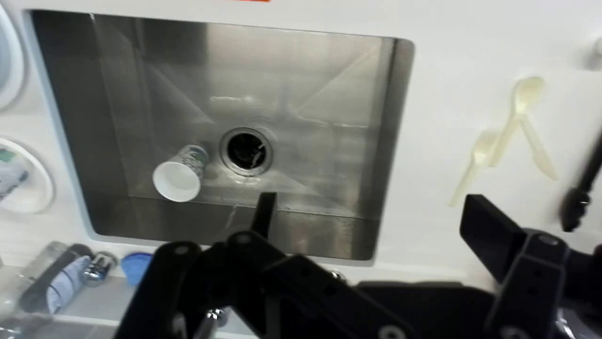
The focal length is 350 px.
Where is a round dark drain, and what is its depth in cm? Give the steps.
Location: (245, 145)
Endpoints: (233, 137), (260, 165)
Apparent size = √((260 - 233)² + (165 - 137)²) = 39 px
Physical size ≈ 8.6 cm
Depth = focal length × physical size / apparent size = 350 × 8.6 / 39 = 77.2 cm
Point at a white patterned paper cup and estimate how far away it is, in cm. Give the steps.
Location: (178, 173)
Endpoints: (160, 193), (208, 158)
Apparent size = √((208 - 160)² + (193 - 158)²) = 59 px
Physical size ≈ 12.2 cm
Depth = focal length × physical size / apparent size = 350 × 12.2 / 59 = 72.4 cm
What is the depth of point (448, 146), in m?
0.57
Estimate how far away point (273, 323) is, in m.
0.10
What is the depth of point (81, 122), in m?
0.63
